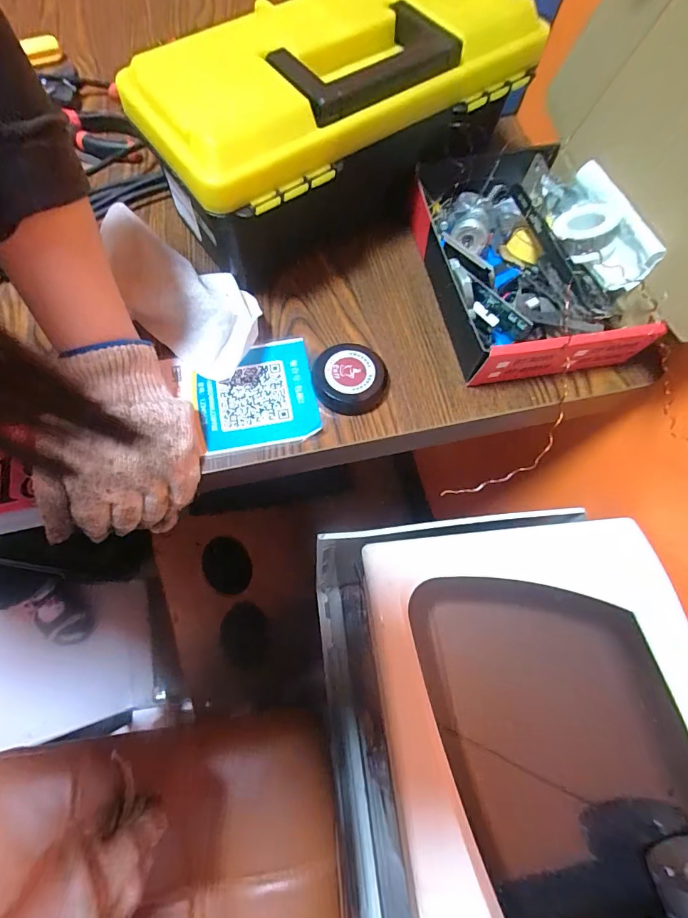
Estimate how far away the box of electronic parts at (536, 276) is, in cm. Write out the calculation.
Endpoints: (418, 249), (664, 249)
Real size ≈ 19.3 cm
Size in the image = 664 - 418 = 246 px
Focal length ≈ 420 px
Distance = focal length · real size / size in the image = 420 · 19.3 / 246 = 33.0 cm
